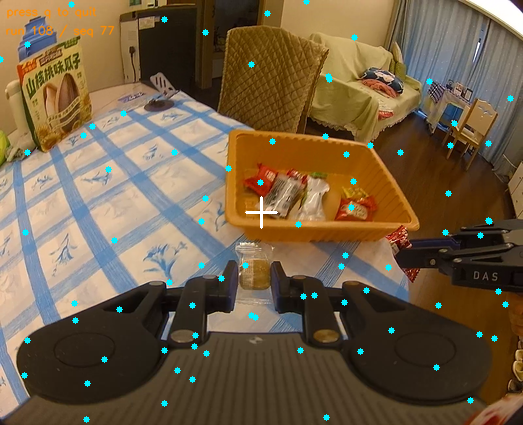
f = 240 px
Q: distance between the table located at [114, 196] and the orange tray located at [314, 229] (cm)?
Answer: Somewhere around 31.7 cm.
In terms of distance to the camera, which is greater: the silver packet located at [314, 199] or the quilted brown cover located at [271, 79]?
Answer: Looks like the quilted brown cover.
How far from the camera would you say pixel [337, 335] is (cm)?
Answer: It's 5.9 cm away.
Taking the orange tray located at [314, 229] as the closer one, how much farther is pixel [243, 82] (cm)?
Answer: Pixel [243, 82] is farther by 65.4 cm.
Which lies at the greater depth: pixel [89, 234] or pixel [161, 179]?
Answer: Pixel [161, 179], I'd say.
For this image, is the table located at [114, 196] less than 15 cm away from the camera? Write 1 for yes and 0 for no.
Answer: 0
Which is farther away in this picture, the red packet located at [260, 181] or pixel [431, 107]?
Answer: Pixel [431, 107] is deeper.
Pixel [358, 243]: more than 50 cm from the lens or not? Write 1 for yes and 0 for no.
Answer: 0
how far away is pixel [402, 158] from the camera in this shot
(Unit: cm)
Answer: Somewhere near 213.3 cm.
